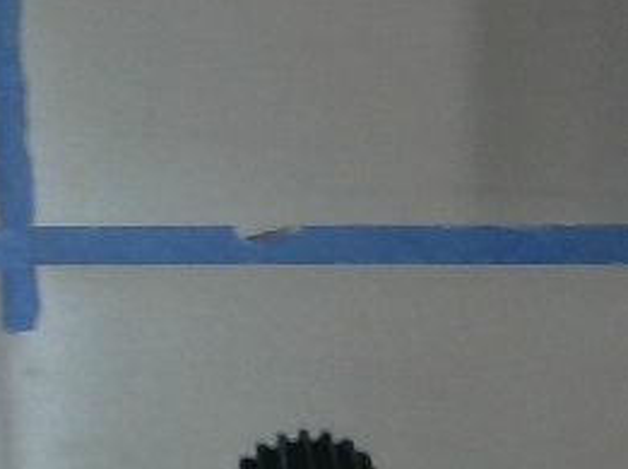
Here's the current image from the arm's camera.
> Tell me the distance from the viewpoint to pixel 215,176. A rough figure will do.
27 centimeters
> Depth estimate for pixel 275,152, please. A rough figure will do.
27 centimeters
> What's the z-distance of pixel 410,68 from the camera? A rough figure will do.
27 centimeters
> So how far away from us is pixel 617,73 in this picture? A rough figure will do.
27 centimeters
> does the camera sit more than 14 centimeters from pixel 326,212
Write 1 for yes and 0 for no.
1
> So how far away from us is pixel 18,169 in this picture? A rough figure will do.
27 centimeters
> How far does the camera sit from pixel 135,68? A rough figure will do.
27 centimeters
